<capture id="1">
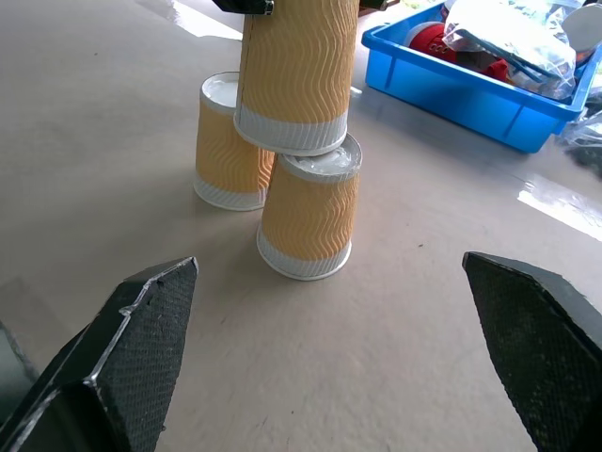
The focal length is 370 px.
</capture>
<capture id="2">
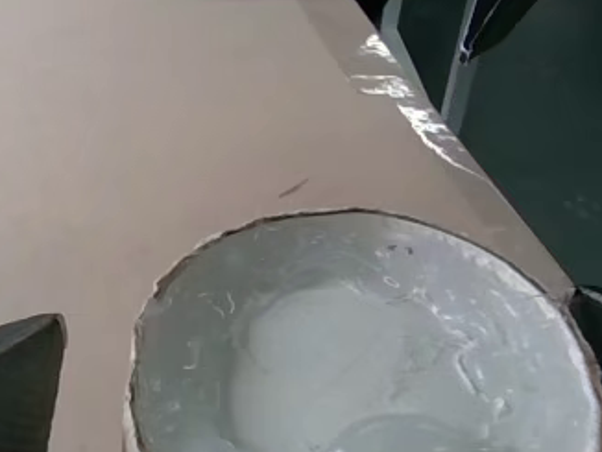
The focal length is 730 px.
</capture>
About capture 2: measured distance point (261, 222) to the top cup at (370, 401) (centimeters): 3.1
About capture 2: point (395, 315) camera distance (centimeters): 8.6
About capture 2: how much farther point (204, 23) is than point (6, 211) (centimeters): 18.1
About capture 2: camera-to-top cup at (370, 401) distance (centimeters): 7.7
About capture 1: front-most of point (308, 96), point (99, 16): point (308, 96)
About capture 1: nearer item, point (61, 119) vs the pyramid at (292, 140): pyramid at (292, 140)
